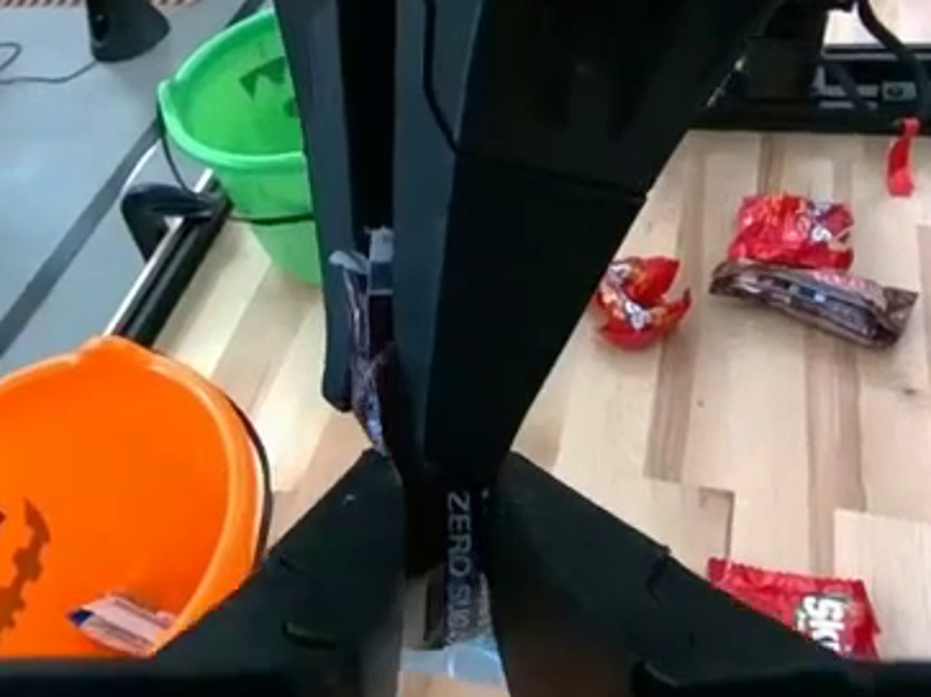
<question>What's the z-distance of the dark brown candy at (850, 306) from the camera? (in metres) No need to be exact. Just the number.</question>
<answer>0.44</answer>
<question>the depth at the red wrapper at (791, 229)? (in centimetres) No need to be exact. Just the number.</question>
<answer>47</answer>
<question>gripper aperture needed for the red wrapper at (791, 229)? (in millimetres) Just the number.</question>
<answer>60</answer>
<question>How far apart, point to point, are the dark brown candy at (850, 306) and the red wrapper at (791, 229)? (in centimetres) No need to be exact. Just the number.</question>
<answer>6</answer>
